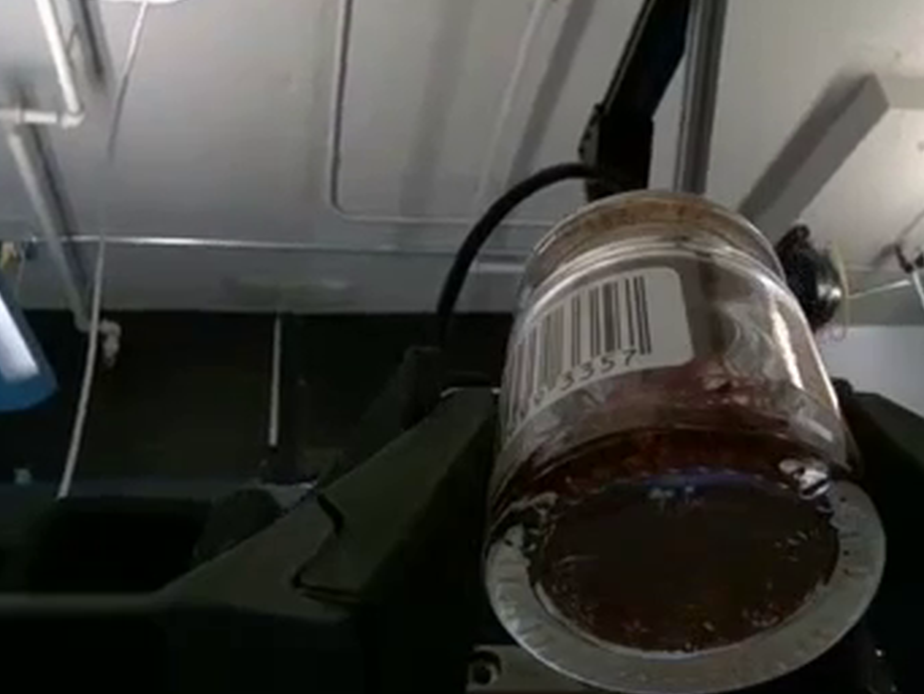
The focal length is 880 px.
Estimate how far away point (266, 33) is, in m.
2.310
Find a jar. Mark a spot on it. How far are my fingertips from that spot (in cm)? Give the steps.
Where the fingertips would meet: pixel (667, 430), depth ≈ 11.0 cm
Jar: pixel (681, 521), depth ≈ 8.4 cm
Ahead = object depth − fingertip depth = 8.4 − 11.0 = -2.6 cm
Right of the fingertips ≈ -0.1 cm
Down from the fingertips ≈ 0.4 cm
Total distance = √(ahead² + right² + down²) = √((-2.6)² + (-0.1)² + 0.4²) = 2.6 cm
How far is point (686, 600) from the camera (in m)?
0.091
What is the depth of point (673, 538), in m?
0.086
